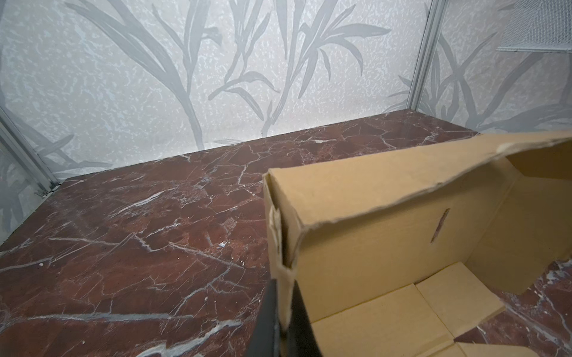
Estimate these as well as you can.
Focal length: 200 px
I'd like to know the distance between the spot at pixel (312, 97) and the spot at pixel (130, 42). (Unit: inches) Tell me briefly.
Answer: The distance from the spot at pixel (312, 97) to the spot at pixel (130, 42) is 19.6 in.
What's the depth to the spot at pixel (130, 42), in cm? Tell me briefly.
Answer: The spot at pixel (130, 42) has a depth from the camera of 46.9 cm.
